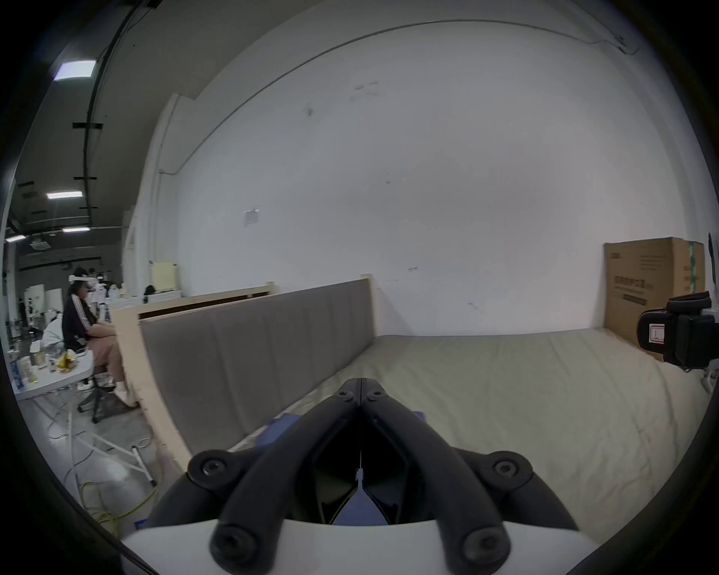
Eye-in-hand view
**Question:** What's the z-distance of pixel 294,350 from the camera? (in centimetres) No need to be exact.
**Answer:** roughly 63 cm

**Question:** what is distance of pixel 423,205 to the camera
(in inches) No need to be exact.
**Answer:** roughly 44 in

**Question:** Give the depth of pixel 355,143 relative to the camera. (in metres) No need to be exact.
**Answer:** roughly 1.23 m

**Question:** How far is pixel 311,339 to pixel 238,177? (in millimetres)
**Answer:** roughly 2031 mm

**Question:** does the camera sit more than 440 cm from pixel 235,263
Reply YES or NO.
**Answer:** NO

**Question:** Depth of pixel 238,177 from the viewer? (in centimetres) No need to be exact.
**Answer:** roughly 179 cm

